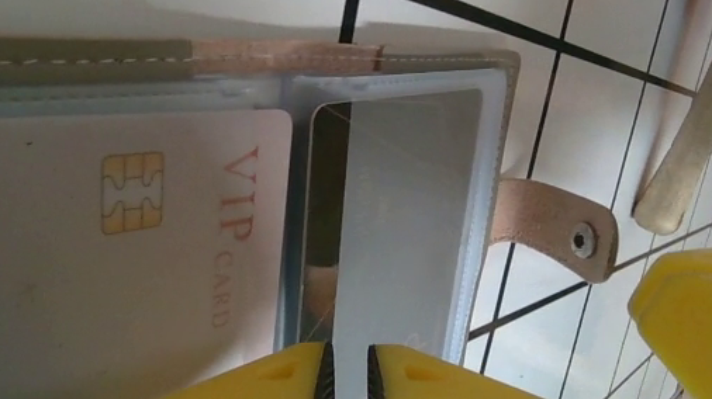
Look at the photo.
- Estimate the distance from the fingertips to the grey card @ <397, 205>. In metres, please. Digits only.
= 0.039
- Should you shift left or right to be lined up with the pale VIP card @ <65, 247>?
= left
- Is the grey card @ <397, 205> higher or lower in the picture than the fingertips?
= higher
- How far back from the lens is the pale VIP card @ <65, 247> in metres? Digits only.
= 0.072
